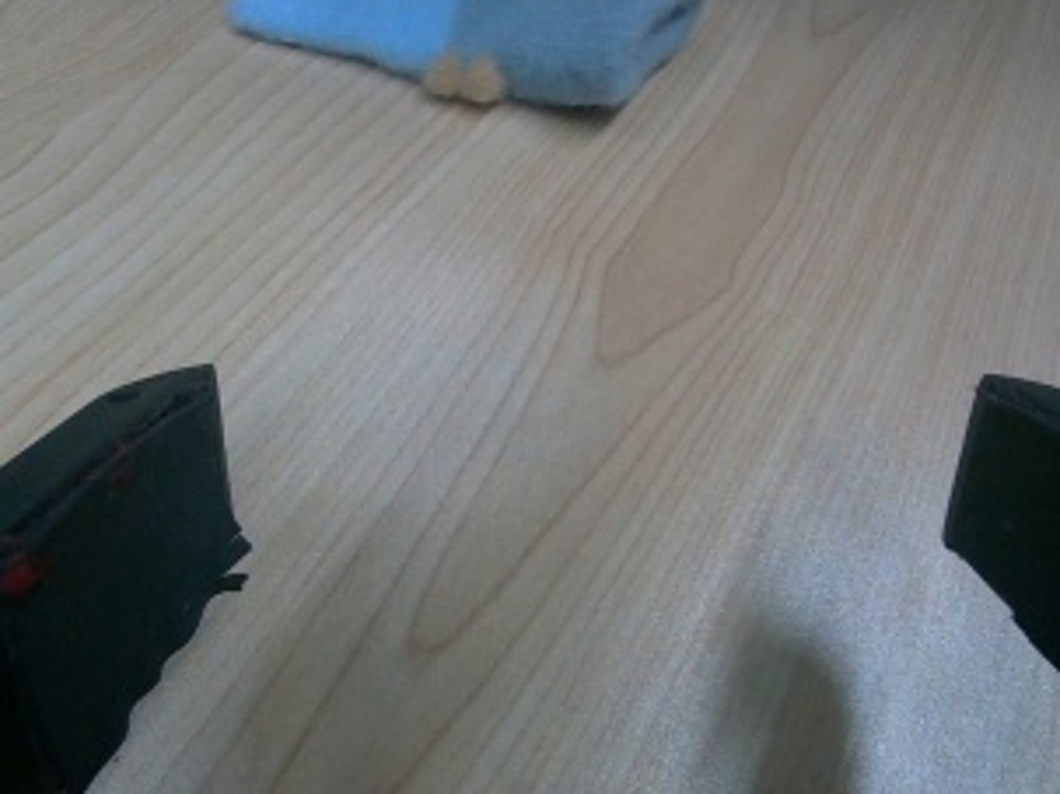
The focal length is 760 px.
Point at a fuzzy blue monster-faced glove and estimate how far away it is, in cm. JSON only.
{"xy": [540, 29], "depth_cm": 16.9}
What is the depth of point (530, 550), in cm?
11.6
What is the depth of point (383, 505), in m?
0.119
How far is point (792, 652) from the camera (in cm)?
10.9
